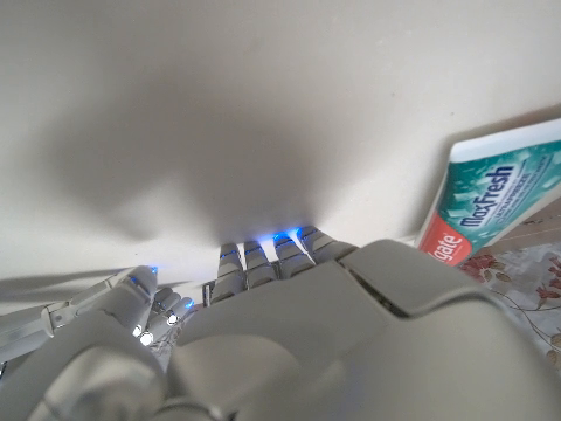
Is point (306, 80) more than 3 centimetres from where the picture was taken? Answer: Yes.
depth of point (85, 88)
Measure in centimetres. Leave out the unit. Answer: 5.9
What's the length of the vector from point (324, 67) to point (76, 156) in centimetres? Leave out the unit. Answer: 7.9
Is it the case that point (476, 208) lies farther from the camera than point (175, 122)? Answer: Yes.
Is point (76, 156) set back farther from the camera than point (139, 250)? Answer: No.
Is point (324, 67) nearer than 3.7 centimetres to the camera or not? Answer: No.
